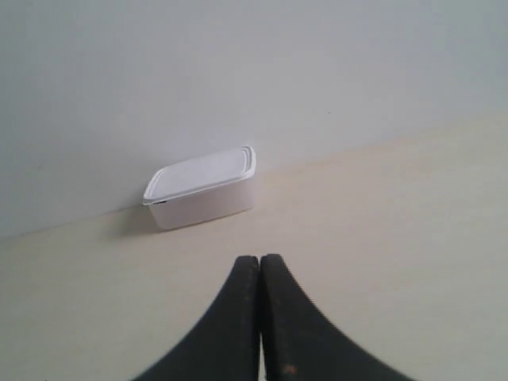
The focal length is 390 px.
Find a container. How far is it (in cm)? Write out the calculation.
Pixel: (205, 188)
Opposite edges: (143, 203), (254, 176)
Span in pixels = √((254 − 143)² + (203 − 176)²) = 114 px
Real span ≈ 18.2 cm
Distance from the camera = focal length × real span / span in pixels = 390 × 18.2 / 114 = 62.3 cm
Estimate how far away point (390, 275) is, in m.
0.417
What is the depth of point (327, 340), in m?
0.073
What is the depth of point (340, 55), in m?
0.650
